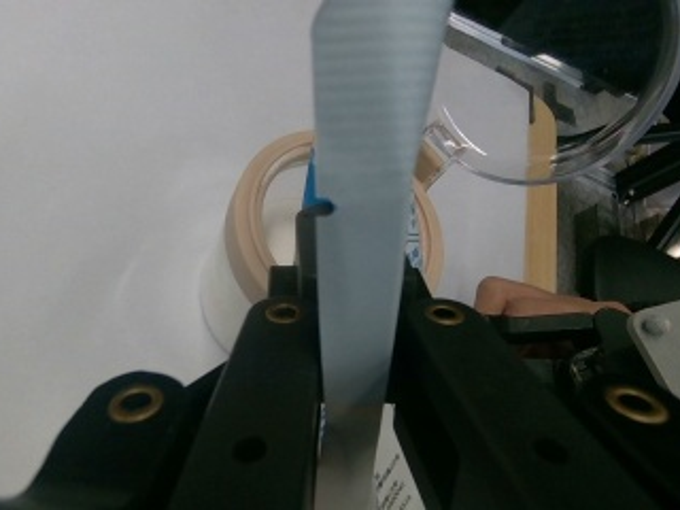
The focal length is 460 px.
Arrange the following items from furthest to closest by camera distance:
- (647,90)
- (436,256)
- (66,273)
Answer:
1. (66,273)
2. (436,256)
3. (647,90)

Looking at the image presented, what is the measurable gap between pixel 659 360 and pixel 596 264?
0.945ft

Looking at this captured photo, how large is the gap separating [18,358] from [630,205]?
1673 mm

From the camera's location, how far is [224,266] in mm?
176

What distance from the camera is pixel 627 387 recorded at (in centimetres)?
6.6

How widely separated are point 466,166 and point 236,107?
0.161 metres

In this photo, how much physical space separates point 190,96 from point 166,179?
5.8 centimetres

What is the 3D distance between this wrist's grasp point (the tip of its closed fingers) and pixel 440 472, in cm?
5.5

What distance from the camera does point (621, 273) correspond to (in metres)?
0.408

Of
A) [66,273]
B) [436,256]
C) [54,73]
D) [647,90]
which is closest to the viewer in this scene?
[647,90]

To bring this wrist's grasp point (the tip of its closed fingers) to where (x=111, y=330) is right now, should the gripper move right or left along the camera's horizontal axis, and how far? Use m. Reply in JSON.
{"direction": "left", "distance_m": 0.107}

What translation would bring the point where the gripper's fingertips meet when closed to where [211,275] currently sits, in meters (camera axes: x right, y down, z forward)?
(-0.060, 0.007, 0.092)

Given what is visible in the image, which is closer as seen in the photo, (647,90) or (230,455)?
(230,455)

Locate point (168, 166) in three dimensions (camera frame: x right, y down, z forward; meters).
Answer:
(-0.094, -0.048, 0.246)

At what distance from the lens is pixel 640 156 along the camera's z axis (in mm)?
1492

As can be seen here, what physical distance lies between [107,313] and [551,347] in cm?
19.7

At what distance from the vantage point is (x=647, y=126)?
5.40 inches

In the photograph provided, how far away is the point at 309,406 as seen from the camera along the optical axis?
59 millimetres

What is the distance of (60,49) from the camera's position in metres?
0.245

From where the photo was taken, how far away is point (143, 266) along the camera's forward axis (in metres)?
0.221

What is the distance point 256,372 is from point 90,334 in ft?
0.560

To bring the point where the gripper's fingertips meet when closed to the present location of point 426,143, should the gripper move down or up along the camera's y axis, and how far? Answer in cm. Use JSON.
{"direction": "up", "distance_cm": 4.6}

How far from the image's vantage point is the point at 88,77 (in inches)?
9.67

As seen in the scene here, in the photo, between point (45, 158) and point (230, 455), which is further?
point (45, 158)

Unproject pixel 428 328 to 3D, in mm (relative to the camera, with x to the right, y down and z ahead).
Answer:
(14, 12, 77)

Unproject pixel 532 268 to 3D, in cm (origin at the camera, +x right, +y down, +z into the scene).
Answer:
(13.3, 1.0, 33.1)

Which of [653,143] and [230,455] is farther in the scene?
[653,143]
